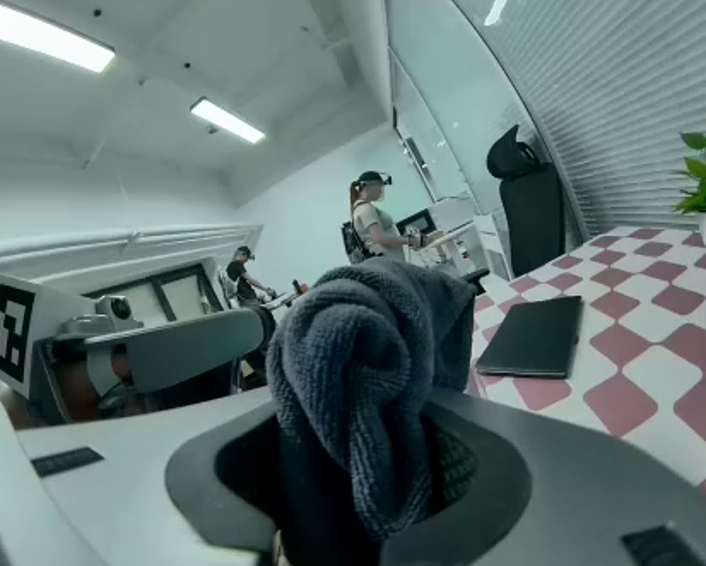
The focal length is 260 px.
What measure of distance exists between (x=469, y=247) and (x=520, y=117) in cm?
153.0

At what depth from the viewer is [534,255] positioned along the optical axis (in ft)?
3.067

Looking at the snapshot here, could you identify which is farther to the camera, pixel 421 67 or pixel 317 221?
pixel 317 221

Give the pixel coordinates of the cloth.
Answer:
[371, 363]

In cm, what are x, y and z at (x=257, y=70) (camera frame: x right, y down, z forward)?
(-116.5, -254.4, 238.4)

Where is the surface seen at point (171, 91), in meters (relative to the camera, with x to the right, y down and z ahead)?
(-2.000, -2.048, 1.987)

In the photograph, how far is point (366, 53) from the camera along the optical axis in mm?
2271

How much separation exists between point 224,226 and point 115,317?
12.130ft

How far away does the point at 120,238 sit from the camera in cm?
186.7

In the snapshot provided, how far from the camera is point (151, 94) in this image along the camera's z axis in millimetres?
1864

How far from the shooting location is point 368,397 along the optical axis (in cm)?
6.5

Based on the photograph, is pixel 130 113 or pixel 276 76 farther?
pixel 276 76

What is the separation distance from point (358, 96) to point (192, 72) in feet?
8.424

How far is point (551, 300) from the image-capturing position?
1.494 feet

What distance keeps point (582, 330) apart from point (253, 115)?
13.836ft

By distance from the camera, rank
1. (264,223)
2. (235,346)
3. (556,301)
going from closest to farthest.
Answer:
(235,346), (556,301), (264,223)

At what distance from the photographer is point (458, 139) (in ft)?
5.066

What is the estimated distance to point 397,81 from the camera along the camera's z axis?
2.093m
